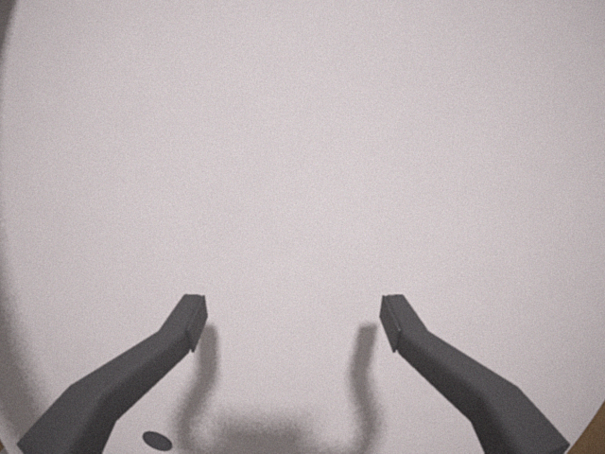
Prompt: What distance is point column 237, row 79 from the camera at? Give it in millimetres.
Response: approximately 121 millimeters

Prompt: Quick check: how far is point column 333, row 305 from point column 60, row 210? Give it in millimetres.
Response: approximately 146 millimeters

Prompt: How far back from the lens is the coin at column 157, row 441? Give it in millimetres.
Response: approximately 183 millimeters

